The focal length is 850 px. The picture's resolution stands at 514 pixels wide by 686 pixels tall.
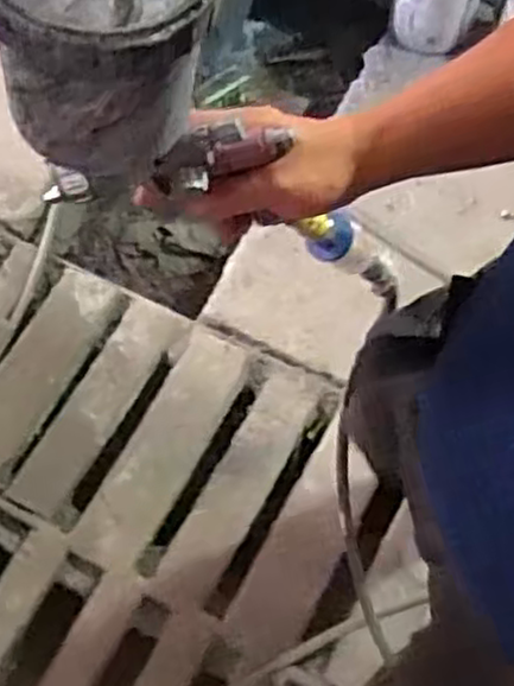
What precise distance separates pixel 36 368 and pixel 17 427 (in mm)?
108

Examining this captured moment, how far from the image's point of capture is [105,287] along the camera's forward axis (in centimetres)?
153.6

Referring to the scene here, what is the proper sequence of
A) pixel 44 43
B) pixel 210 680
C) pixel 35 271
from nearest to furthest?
pixel 44 43 → pixel 210 680 → pixel 35 271

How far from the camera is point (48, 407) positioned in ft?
4.82

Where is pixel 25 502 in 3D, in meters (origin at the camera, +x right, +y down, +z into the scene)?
(-0.373, 0.256, 1.382)

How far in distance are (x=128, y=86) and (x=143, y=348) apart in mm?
1190

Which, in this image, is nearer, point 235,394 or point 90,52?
point 90,52

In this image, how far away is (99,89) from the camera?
328 mm

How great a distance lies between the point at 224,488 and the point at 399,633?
0.34 m

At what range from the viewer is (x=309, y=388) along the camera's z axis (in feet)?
4.79

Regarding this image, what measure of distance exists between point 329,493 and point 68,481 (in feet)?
1.39

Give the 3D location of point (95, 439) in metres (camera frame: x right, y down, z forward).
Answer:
(-0.268, 0.159, 1.419)

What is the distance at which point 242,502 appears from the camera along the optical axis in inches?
53.88

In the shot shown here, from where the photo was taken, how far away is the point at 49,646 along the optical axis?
4.263ft

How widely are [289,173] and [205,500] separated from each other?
948mm

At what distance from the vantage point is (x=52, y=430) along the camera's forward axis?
143.8 cm

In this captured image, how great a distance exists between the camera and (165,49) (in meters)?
0.31

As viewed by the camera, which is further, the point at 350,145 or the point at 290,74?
the point at 290,74

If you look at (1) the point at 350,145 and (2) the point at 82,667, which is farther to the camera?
(2) the point at 82,667

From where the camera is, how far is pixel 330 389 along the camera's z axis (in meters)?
1.45

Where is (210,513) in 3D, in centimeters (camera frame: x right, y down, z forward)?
(-7.3, 26.7, 135.7)

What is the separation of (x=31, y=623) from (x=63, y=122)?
1.11 m

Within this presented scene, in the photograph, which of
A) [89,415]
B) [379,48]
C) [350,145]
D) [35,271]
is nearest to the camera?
[350,145]
